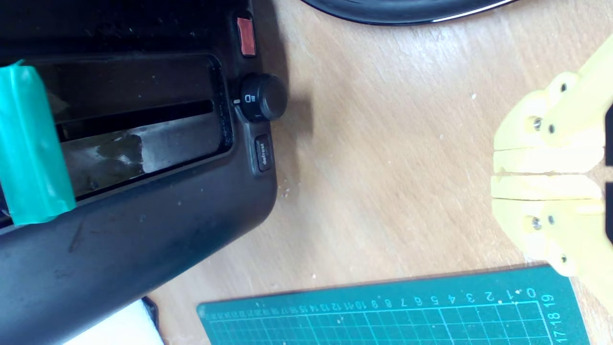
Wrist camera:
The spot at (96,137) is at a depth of 0.18 meters.
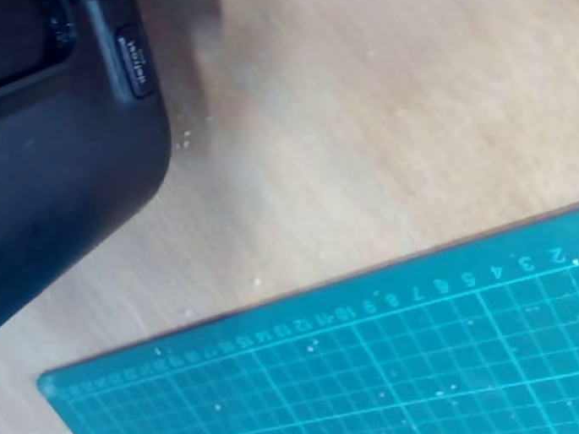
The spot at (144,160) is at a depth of 0.27 meters.
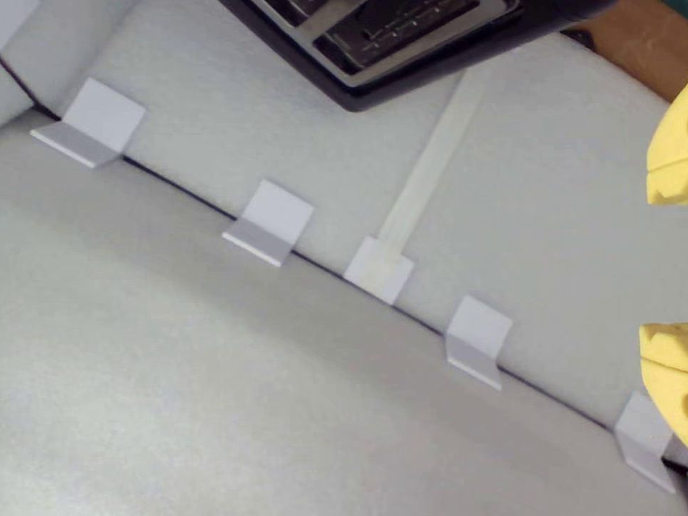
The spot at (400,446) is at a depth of 0.48 meters.
